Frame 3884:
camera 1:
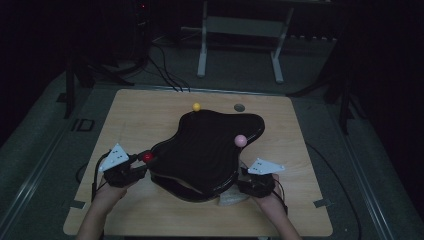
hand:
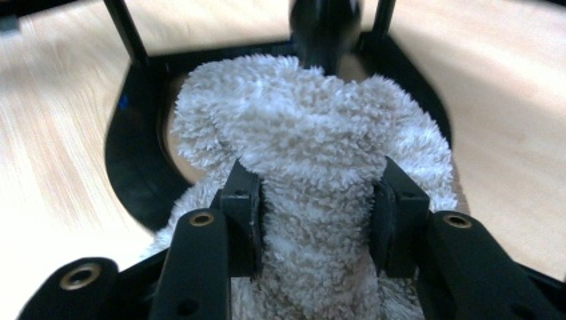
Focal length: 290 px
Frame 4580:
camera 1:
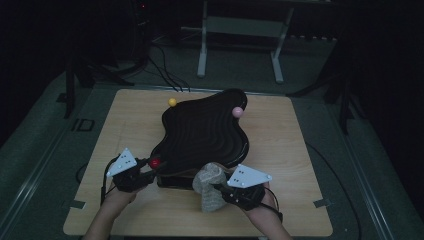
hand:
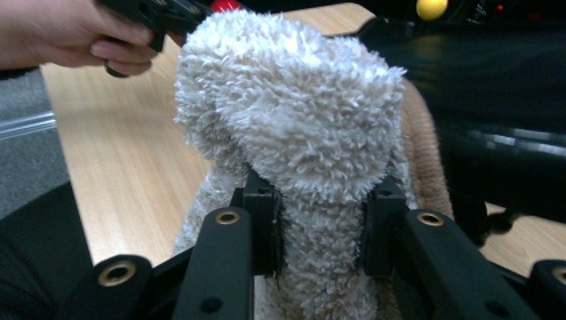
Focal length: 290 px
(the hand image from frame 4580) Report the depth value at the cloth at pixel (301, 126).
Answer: About 3.2 inches
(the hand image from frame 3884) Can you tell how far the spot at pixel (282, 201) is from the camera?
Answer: About 3.3 inches
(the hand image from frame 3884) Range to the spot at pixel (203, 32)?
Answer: About 13.6 inches
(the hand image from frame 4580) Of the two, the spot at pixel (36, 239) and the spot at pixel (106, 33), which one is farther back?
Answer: The spot at pixel (36, 239)
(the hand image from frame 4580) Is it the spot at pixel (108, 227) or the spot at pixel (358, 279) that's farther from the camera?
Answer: The spot at pixel (108, 227)
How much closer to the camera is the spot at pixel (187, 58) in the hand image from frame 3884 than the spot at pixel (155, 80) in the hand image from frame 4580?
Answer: 3.8 inches
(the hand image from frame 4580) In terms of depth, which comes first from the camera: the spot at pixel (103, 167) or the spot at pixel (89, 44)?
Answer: The spot at pixel (89, 44)
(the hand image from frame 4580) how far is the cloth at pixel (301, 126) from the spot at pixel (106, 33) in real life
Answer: About 9.0 inches
